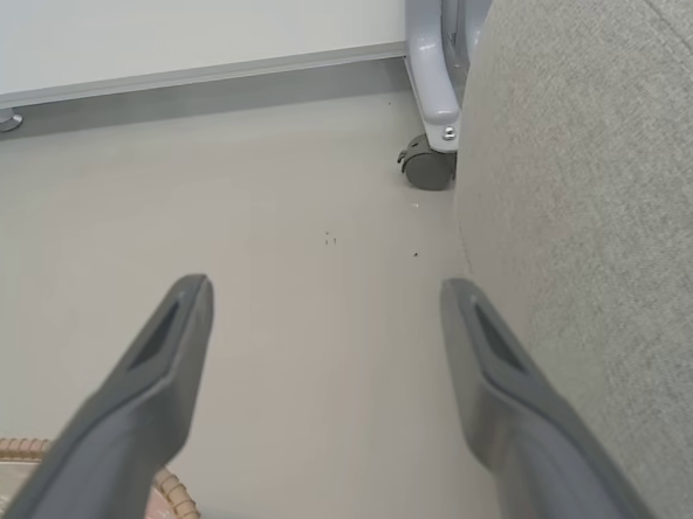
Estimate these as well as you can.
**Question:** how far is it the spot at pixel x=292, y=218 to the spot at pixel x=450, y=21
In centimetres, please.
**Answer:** 30.2 centimetres or so.

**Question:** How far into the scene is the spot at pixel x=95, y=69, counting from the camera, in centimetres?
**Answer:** I'd say 69.9 centimetres.

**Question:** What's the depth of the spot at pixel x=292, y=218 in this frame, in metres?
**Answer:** 0.625 metres, roughly.

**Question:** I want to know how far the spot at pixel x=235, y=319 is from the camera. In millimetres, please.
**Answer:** The spot at pixel x=235, y=319 sits about 541 millimetres away.

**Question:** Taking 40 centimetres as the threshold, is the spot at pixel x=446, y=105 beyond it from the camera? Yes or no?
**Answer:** Yes.

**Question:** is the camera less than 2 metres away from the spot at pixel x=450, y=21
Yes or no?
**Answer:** Yes.

